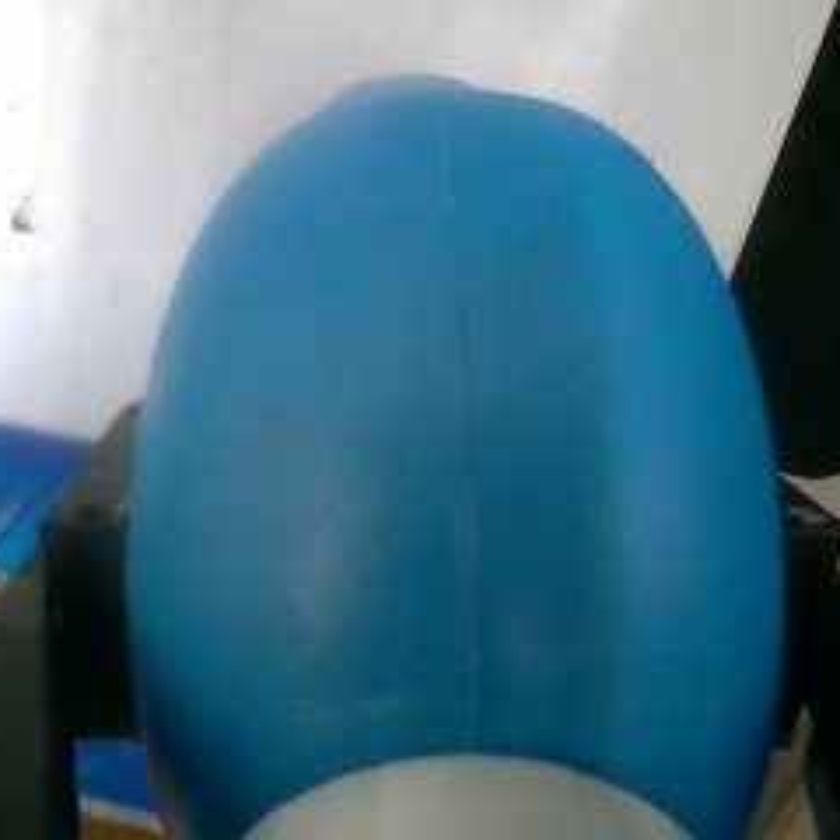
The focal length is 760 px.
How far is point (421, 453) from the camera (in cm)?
6.3
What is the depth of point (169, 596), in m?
0.068
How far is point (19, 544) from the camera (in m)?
0.246
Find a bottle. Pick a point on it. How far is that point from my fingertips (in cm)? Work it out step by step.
Where the fingertips would meet: pixel (398, 464), depth ≈ 11.2 cm
Bottle: pixel (453, 474), depth ≈ 6.2 cm
Forward = object depth − fingertip depth = 6.2 − 11.2 = -5.0 cm
Right of the fingertips ≈ 0.0 cm
Down from the fingertips ≈ -0.2 cm
Distance = √(forward² + right² + down²) = √((-5.0)² + 0.0² + (-0.2)²) = 5.0 cm
